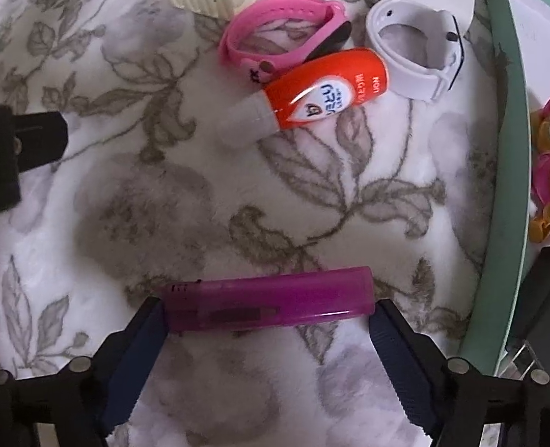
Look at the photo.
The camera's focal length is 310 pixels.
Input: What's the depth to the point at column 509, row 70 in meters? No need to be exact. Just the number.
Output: 0.12
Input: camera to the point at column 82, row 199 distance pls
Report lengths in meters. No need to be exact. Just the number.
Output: 0.13
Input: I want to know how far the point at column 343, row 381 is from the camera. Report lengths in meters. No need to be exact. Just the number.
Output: 0.12
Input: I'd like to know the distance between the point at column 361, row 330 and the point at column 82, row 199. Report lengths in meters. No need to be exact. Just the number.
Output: 0.14
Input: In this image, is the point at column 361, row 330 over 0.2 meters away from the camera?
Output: No
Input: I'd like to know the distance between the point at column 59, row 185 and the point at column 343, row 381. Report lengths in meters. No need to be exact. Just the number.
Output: 0.16
